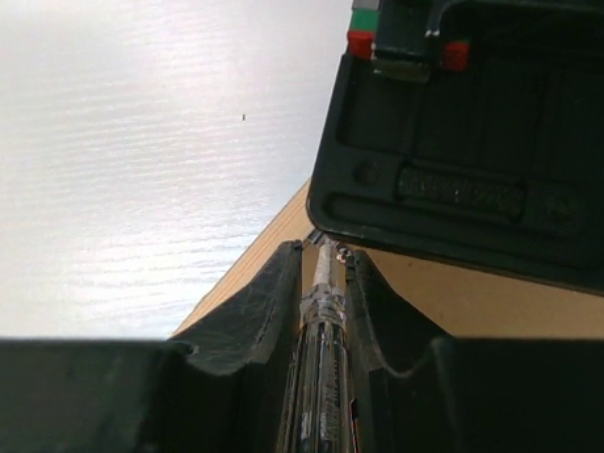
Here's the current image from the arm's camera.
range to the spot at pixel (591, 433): 30 mm
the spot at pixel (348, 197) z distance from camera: 82 mm
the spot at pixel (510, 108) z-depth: 76 mm
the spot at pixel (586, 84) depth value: 74 mm
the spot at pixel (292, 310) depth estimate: 107 mm
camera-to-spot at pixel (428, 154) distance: 79 mm
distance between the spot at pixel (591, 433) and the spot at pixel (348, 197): 56 mm
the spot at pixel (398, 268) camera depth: 206 mm
